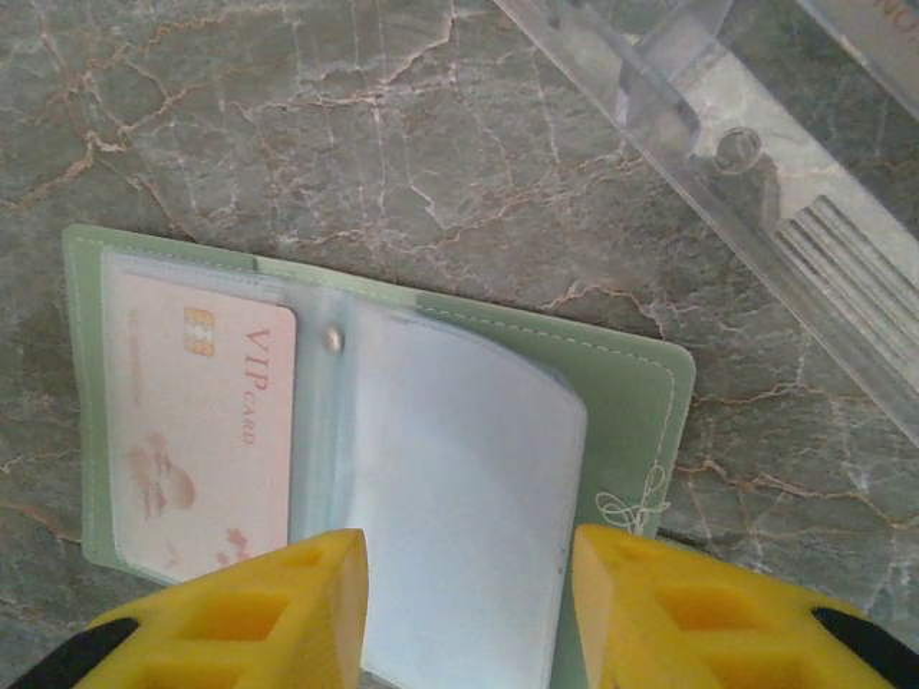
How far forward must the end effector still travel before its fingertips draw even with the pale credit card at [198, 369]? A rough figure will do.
0.05 metres
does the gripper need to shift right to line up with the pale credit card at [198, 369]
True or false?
false
